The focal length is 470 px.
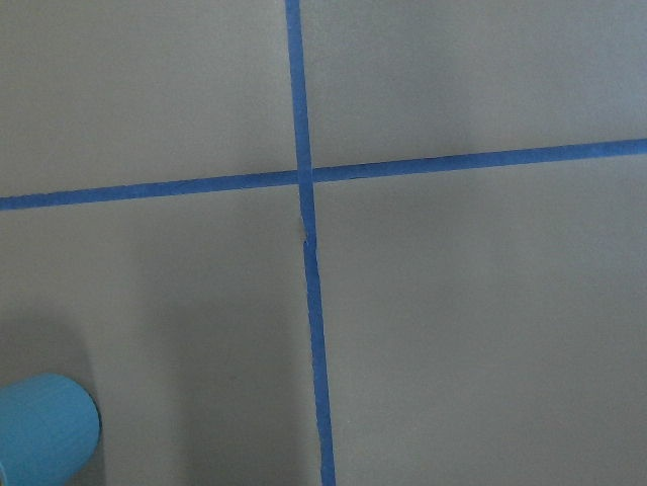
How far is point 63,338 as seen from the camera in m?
0.343

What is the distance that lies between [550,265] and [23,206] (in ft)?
1.244

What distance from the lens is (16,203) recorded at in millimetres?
343

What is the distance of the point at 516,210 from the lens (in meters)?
0.322

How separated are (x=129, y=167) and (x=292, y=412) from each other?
0.211m

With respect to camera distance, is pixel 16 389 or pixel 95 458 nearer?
pixel 16 389

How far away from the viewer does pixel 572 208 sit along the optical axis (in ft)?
1.051

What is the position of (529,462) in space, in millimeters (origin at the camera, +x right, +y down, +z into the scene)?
(141, 152, 322)

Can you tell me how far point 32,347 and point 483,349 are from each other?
1.071ft

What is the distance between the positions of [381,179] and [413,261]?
6.2cm

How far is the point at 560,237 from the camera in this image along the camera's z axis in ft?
1.053

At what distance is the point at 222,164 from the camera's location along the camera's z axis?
0.334 metres

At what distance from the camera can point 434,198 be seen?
1.068 ft

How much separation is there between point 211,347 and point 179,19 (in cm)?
23.6

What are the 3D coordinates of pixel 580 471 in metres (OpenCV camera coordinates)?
(0.176, 0.158, 0.320)

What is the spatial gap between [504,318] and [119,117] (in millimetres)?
308

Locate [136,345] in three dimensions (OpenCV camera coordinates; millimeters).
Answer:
(-136, 75, 339)

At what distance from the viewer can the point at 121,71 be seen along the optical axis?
33.8cm

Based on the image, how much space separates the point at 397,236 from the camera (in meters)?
0.327

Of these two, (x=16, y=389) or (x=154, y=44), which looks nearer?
(x=16, y=389)
